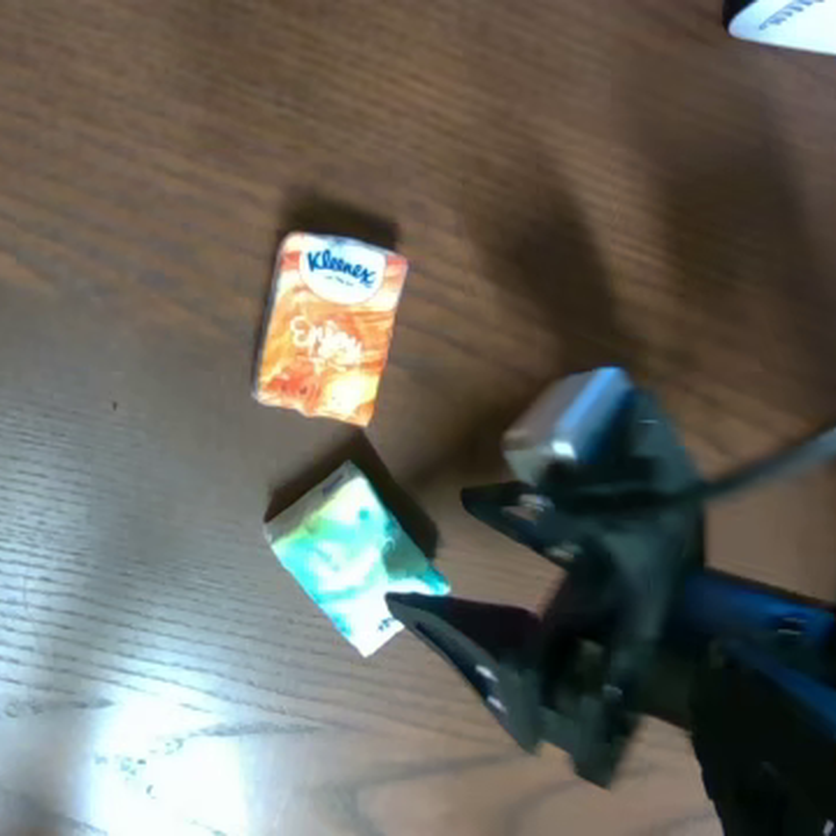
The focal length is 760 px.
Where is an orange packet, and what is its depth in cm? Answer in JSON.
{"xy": [342, 277], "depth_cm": 31.1}
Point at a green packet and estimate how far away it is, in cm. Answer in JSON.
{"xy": [347, 549], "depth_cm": 33.1}
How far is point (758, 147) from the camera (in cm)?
37.1
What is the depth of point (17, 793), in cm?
35.6
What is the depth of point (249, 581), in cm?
36.0
